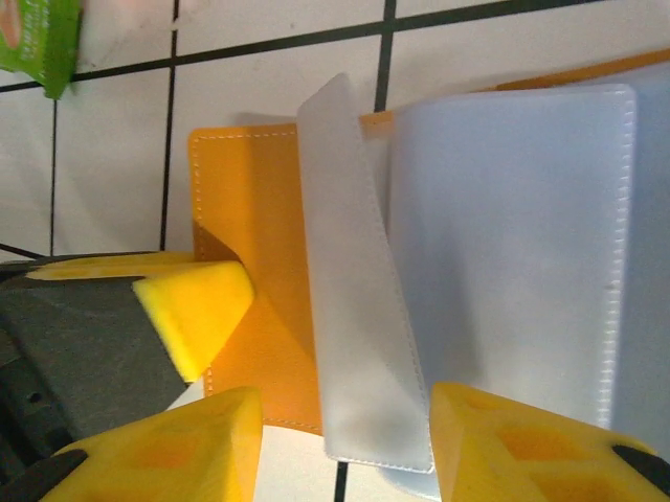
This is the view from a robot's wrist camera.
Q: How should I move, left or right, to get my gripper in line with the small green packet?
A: left
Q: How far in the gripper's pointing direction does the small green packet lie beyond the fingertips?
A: 16.2 centimeters
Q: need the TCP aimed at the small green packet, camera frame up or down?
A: up
